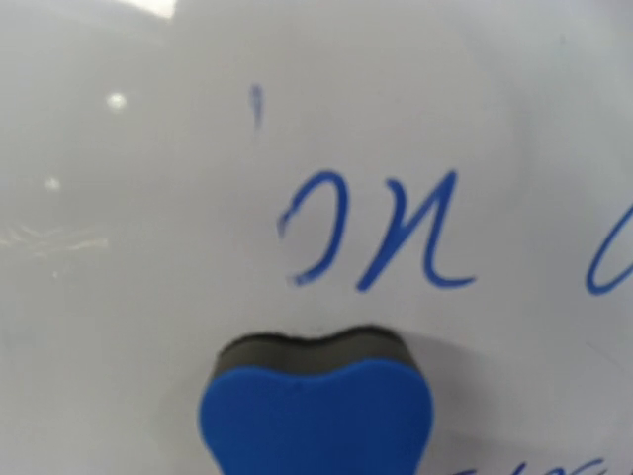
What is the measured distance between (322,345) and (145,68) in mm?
59

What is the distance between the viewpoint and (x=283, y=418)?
0.083 m

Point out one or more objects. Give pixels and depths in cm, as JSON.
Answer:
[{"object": "whiteboard", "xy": [149, 248], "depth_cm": 8.9}, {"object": "eraser", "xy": [316, 421], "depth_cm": 8.4}]

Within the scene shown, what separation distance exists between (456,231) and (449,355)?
27 millimetres

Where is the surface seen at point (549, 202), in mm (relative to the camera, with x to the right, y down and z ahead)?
(48, -7, 97)

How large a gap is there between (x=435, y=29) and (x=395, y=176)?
2.7 centimetres

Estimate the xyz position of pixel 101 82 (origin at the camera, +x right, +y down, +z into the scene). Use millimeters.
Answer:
(-36, -26, 80)

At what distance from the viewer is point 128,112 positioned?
8.2 cm

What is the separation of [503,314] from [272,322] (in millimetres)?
49

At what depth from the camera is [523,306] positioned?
0.102m

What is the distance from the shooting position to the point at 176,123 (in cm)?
8.4

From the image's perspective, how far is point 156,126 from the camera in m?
0.083

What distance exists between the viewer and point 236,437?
0.273 feet

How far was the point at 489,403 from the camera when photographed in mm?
107

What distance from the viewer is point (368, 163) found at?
0.090 metres
